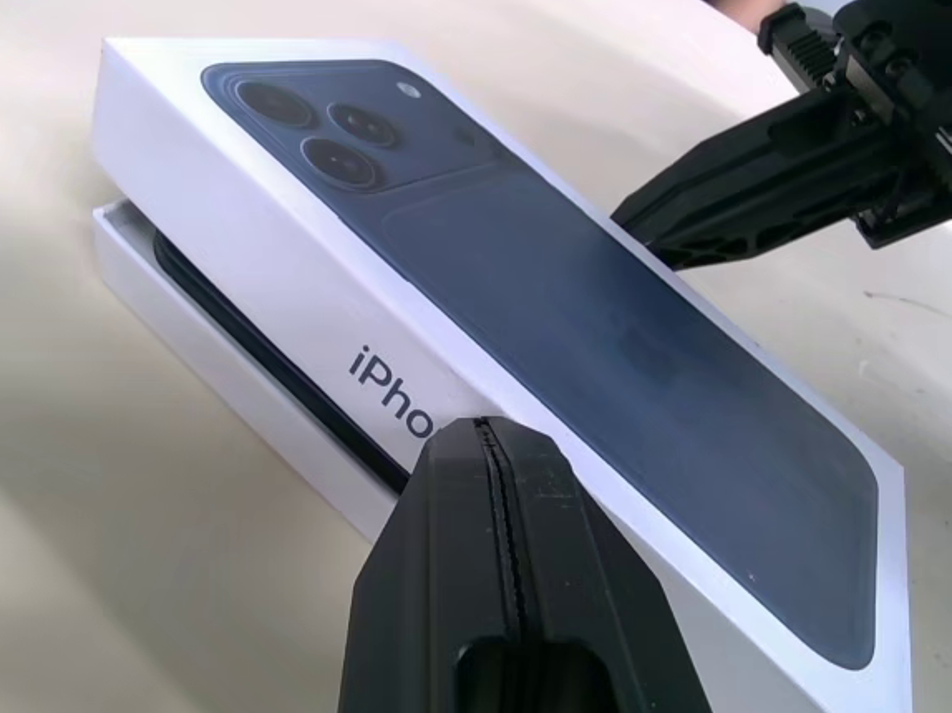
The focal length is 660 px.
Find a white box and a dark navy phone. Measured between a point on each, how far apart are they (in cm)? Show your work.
White box: at (821, 705), depth ≈ 8.8 cm
Dark navy phone: at (493, 266), depth ≈ 12.1 cm
Difference in the image plane ≈ 7.8 cm
Depth difference = 12.1 - 8.8 = 3.3 cm
Distance = sqrt(difference in the image plane^2 + depth difference^2) = sqrt(7.8^2 + 3.3^2) = 8.5 cm
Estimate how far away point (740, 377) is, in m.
0.140
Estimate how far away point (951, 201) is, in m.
0.152
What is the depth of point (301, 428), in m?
0.124
